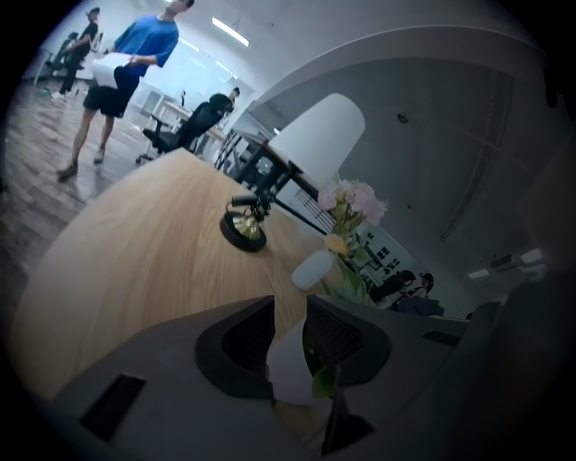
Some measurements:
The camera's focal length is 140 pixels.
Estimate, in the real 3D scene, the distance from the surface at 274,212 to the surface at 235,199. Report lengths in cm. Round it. 42 centimetres.
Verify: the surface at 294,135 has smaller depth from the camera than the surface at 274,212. Yes.
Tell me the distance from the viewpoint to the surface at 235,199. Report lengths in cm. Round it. 28 centimetres.
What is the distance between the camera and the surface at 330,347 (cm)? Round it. 7 centimetres.
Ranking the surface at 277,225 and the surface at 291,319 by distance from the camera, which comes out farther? The surface at 277,225.
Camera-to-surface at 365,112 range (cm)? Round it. 238 centimetres.
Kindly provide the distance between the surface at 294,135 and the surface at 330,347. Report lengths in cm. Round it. 28 centimetres.
